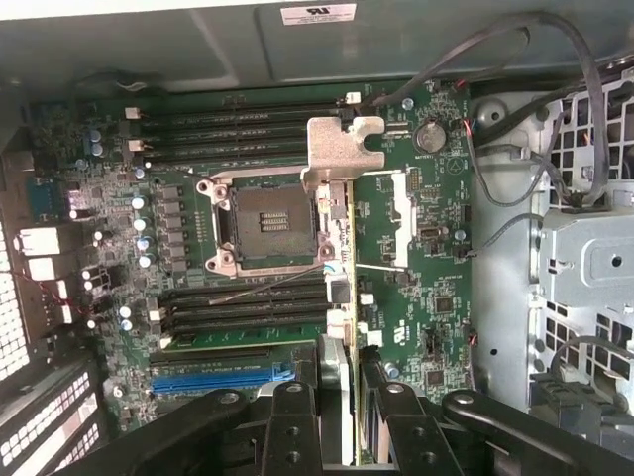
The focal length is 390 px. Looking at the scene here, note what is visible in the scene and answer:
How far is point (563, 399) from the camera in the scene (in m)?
0.232

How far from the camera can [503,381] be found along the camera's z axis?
1.060ft

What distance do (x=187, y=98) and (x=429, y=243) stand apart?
0.649 feet

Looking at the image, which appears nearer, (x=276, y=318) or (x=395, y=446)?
(x=395, y=446)

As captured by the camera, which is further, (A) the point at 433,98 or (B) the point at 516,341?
(B) the point at 516,341

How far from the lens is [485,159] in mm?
296

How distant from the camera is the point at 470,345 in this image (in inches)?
10.76

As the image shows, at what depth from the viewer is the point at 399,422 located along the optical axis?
0.088 m

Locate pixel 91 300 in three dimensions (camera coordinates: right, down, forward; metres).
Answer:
(-0.162, 0.042, 0.279)

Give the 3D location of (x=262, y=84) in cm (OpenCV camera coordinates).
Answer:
(-3.6, -10.6, 26.0)

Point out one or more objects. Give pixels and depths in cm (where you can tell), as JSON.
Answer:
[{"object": "gpu", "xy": [342, 288]}, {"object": "processor socket", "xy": [263, 223], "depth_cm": 27.7}]

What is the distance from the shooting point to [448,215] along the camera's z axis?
0.931ft

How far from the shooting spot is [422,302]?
0.294 m

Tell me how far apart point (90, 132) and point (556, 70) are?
0.326 metres

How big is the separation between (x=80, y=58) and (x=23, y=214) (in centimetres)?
12.0

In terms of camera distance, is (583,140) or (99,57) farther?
(583,140)

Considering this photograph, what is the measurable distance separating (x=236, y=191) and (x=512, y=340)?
250 millimetres

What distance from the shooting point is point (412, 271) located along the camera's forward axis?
29.0 centimetres
